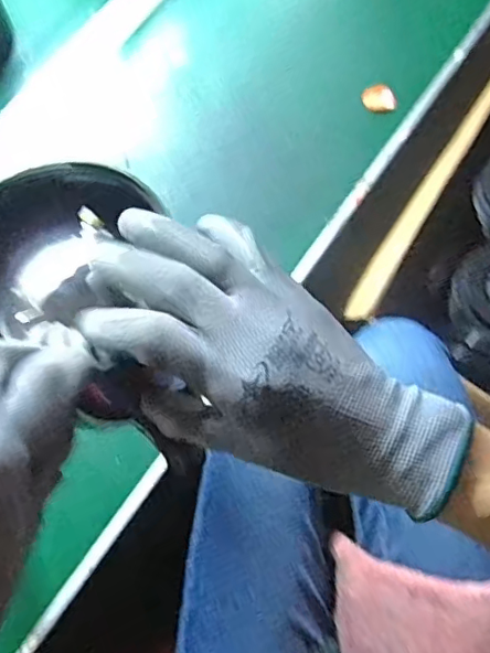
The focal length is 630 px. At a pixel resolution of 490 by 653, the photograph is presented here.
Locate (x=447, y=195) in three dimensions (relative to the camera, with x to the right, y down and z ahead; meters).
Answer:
(0.246, -0.160, 0.764)

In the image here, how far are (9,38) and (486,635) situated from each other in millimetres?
750

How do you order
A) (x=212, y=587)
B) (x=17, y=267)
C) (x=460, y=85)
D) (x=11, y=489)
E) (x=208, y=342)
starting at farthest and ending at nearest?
(x=460, y=85) → (x=212, y=587) → (x=17, y=267) → (x=208, y=342) → (x=11, y=489)

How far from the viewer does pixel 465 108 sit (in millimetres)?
757

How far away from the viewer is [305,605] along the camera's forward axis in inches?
20.54

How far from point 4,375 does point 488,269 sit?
0.603 m

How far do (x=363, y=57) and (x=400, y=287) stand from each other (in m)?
0.282

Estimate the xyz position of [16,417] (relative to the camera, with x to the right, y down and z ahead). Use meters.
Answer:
(-0.088, 0.035, 0.240)

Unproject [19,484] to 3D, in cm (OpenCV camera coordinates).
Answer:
(-8.8, 6.1, 24.3)

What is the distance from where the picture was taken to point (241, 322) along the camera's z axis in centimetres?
28.2

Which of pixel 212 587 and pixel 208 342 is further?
pixel 212 587

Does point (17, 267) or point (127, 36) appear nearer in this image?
point (17, 267)

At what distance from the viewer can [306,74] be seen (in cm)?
74.8

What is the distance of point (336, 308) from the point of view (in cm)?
69.1

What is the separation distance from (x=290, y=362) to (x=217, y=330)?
35mm

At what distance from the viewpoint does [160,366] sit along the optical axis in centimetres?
27.9

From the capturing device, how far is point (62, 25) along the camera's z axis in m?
0.750

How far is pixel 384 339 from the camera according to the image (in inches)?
20.73

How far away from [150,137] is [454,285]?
1.261 feet

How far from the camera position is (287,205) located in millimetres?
697

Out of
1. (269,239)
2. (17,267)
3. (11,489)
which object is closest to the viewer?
(11,489)

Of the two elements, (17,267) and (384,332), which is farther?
(384,332)

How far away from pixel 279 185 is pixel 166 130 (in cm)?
14.2
